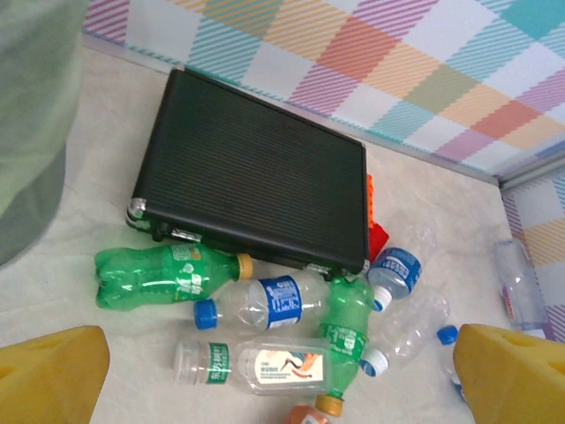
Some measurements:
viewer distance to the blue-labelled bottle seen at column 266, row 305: 14.6 inches
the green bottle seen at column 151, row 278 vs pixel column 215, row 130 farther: Pixel column 215, row 130
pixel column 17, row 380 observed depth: 2.5 inches
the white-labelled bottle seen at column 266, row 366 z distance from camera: 13.6 inches
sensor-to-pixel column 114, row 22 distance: 18.1 inches
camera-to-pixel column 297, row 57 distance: 20.3 inches
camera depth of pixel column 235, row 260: 15.4 inches
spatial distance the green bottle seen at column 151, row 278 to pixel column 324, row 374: 8.1 inches
